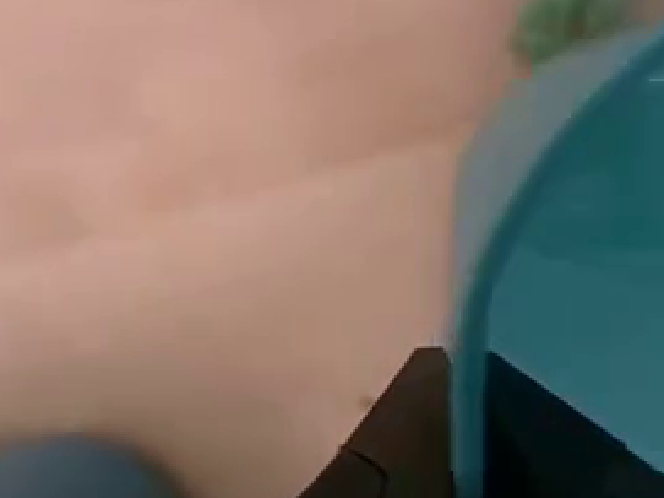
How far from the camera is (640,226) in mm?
156

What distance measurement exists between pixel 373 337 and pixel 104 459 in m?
0.077

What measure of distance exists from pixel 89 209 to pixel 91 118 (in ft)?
0.071

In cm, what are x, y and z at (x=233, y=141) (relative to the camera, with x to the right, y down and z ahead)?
(-2.1, -2.4, 17.6)

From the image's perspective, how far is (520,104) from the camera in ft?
0.514

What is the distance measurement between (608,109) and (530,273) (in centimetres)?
3.6

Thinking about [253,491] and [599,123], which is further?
[253,491]

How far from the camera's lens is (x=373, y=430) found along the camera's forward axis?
0.079 metres

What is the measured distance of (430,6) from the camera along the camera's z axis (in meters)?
0.156

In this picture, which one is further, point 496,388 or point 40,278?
point 40,278

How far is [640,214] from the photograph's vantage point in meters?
0.155

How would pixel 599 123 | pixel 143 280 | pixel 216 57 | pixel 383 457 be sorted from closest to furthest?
1. pixel 383 457
2. pixel 599 123
3. pixel 216 57
4. pixel 143 280

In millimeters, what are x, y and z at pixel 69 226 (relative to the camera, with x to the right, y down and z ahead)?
(-62, -5, 193)

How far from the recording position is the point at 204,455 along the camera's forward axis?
0.666 ft

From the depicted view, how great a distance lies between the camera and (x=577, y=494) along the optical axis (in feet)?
0.213

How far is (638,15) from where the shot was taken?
0.147m

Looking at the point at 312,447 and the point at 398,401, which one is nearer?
the point at 398,401

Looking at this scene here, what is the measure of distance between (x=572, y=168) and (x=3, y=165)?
0.131m

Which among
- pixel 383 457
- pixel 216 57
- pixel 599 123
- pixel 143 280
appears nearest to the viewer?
pixel 383 457

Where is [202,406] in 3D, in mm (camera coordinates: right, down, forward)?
(-32, 39, 199)

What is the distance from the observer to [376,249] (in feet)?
0.572

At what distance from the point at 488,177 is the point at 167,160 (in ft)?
0.236
